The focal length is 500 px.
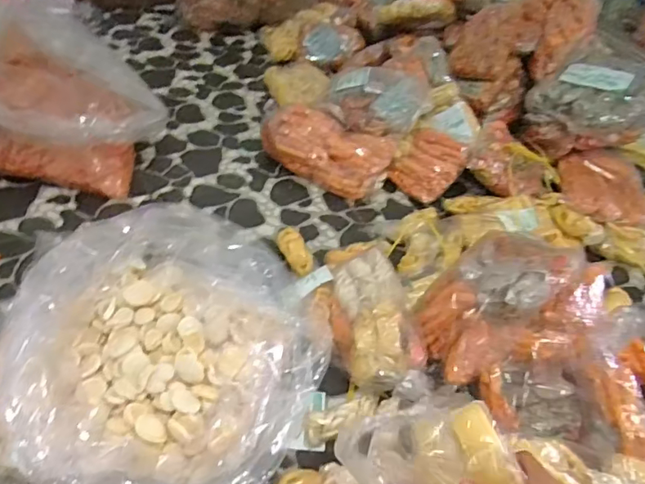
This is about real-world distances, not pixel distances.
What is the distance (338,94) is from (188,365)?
0.732m

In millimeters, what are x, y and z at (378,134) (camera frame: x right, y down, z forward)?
(122, -236, 1099)

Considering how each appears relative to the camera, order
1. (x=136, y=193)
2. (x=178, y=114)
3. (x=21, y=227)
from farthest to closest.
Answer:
(x=178, y=114) > (x=136, y=193) > (x=21, y=227)

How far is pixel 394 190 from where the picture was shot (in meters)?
1.134

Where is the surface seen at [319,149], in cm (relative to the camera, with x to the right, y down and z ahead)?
(-0.7, -19.9, 107.3)

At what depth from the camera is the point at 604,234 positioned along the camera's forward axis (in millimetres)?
1012

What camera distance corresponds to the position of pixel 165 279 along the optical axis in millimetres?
711

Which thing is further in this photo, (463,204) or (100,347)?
(463,204)

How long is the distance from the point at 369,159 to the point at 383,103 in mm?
133

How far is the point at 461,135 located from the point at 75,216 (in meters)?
0.830

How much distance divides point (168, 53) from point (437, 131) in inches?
30.46

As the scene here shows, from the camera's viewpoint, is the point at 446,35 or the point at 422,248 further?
the point at 446,35

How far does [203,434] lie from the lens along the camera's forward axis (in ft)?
1.940

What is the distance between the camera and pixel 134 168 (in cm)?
107.8

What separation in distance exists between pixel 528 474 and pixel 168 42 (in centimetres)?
139.1

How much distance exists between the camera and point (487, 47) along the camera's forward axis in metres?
1.115

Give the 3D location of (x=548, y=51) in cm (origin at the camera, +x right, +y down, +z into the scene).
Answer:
(50.8, -42.8, 112.7)

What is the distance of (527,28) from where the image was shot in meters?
1.170

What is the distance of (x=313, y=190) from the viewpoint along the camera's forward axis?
3.573 ft

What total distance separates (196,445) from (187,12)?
1.280 metres

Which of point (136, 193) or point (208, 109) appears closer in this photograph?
point (136, 193)

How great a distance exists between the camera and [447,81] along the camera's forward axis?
113.7 cm

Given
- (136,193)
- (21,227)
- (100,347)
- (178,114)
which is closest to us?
(100,347)
